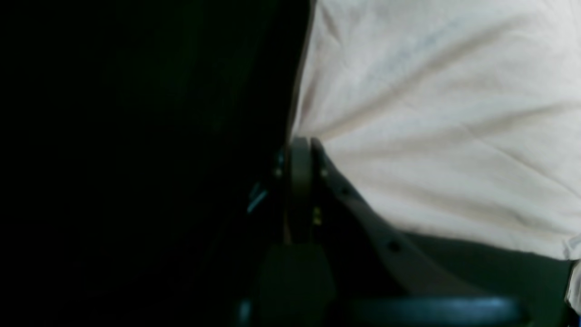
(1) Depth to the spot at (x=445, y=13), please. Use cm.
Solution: ~18.3 cm
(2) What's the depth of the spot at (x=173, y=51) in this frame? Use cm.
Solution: ~11.1 cm
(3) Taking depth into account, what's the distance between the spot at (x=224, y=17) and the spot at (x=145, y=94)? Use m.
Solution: ~0.054 m
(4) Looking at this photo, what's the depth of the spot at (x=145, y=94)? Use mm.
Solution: ~107 mm
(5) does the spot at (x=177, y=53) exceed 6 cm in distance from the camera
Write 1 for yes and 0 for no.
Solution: 1
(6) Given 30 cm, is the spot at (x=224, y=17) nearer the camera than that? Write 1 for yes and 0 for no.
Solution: 1
